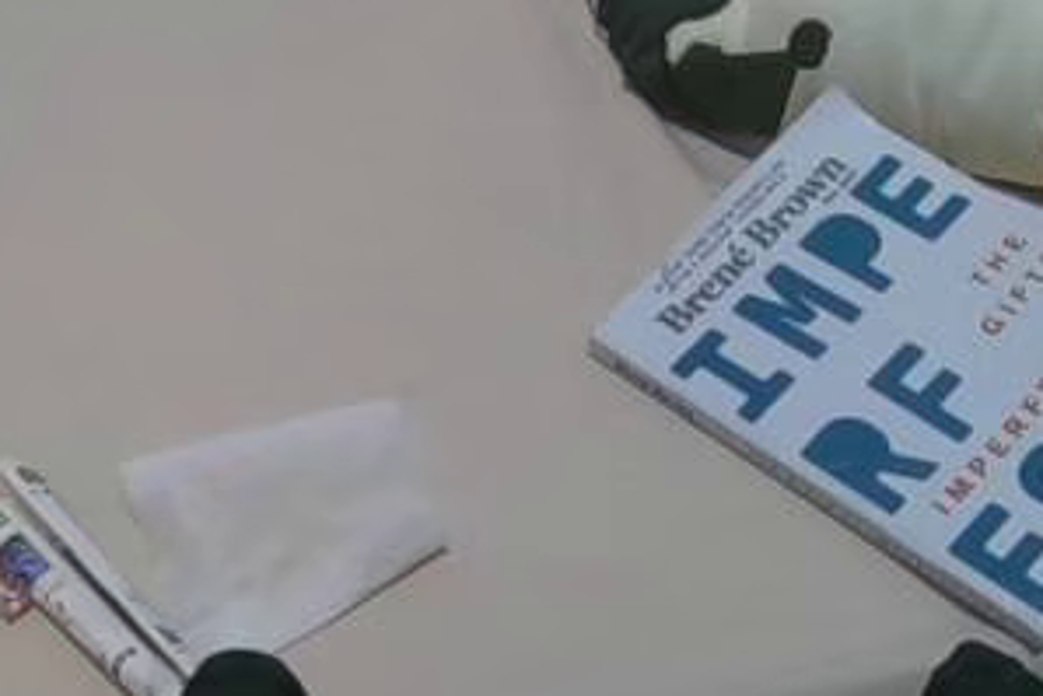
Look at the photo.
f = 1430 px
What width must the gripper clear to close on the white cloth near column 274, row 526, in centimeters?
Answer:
9 centimeters
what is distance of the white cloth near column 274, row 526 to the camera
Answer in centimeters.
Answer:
47 centimeters
